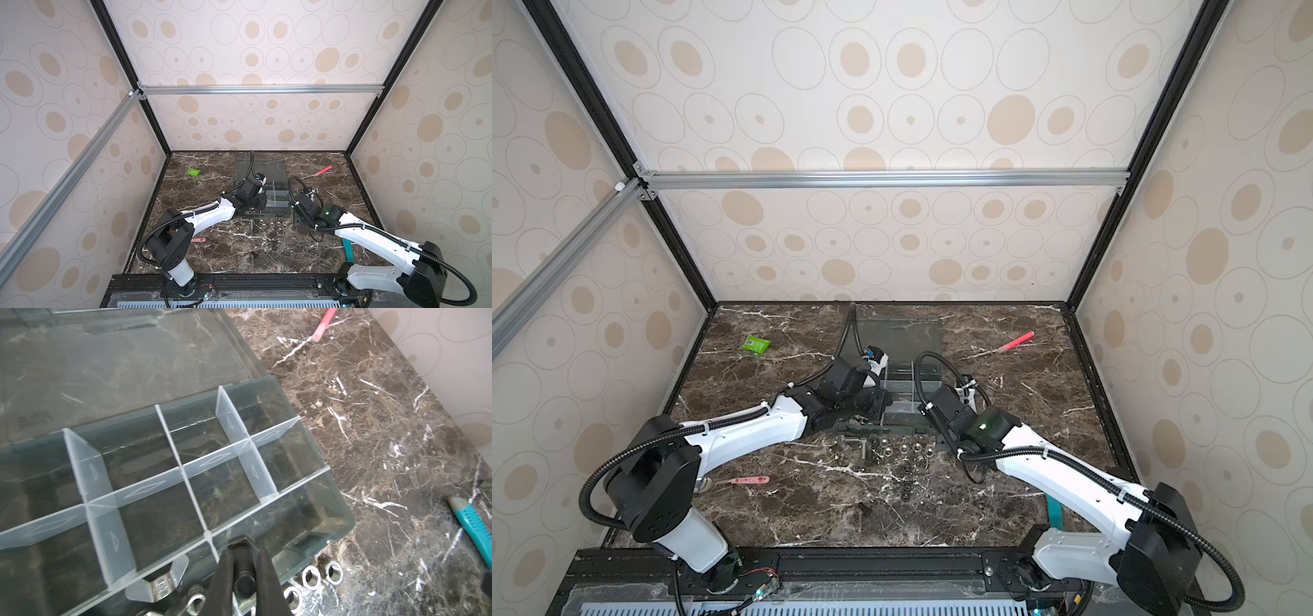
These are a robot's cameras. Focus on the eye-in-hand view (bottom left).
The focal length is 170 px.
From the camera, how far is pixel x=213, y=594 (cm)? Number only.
6.5
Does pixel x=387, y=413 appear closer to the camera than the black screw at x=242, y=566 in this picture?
No.
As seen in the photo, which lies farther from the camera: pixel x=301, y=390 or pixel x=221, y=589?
pixel x=301, y=390
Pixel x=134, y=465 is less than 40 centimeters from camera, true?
Yes.
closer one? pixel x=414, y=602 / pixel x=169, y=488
pixel x=169, y=488
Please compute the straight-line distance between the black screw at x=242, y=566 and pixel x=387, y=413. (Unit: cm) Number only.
39.4
